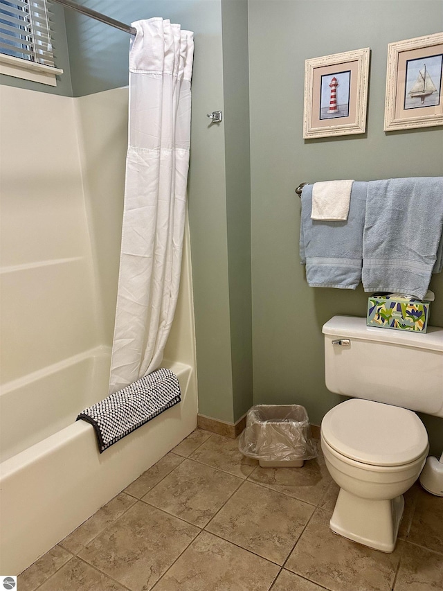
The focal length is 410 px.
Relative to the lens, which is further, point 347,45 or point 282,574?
point 347,45

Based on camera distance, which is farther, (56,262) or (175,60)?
(56,262)

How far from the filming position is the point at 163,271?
193 cm

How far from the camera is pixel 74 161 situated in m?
2.25

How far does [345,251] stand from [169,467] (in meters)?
1.30

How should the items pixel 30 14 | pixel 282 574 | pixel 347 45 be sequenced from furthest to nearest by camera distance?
pixel 30 14, pixel 347 45, pixel 282 574

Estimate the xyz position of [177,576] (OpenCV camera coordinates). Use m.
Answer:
(-0.15, 0.97, 1.41)

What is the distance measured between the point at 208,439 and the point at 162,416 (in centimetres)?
34

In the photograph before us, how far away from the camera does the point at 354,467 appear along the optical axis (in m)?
1.40

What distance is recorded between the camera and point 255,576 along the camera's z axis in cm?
141

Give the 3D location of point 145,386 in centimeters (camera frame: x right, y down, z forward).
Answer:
(-35, 42, 191)

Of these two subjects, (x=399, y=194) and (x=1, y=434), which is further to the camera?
(x=1, y=434)

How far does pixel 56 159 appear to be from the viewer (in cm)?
216

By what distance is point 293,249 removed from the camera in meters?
2.00

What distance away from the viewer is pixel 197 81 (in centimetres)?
183

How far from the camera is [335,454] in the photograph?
1.45 m

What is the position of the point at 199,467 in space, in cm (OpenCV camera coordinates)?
(-11, 83, 197)

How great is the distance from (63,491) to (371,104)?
196 centimetres

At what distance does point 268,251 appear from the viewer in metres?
2.07

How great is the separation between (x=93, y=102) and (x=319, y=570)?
2308 millimetres

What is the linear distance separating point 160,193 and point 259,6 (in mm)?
945

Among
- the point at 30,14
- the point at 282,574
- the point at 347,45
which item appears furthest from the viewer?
the point at 30,14

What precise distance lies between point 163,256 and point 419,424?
4.15ft
